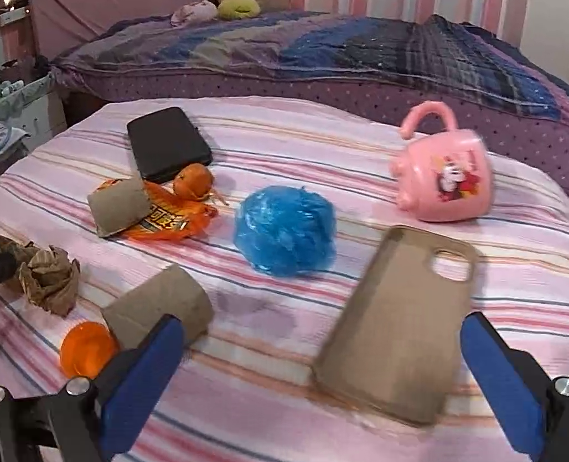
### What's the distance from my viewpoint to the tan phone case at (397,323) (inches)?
7.6 in

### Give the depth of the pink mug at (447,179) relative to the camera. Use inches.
9.2 in

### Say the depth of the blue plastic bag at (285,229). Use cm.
20.8 cm

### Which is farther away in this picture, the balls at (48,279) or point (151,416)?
the balls at (48,279)

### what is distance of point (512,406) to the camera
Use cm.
6.4 cm

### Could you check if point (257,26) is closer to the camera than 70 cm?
nope

